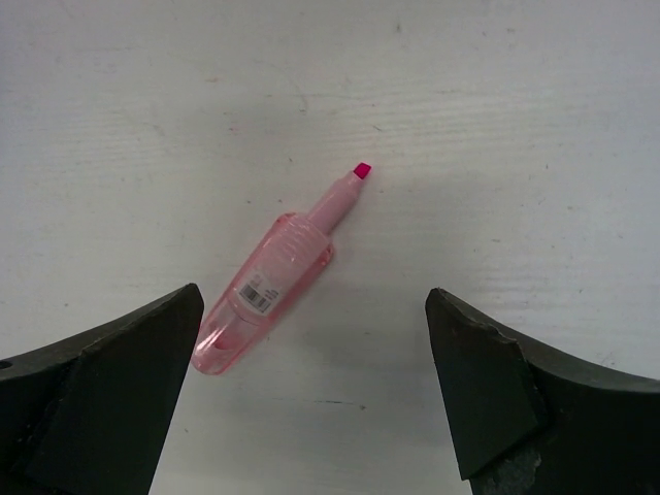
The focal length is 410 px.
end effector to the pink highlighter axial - 2 cm.
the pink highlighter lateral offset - Left by 1 cm.
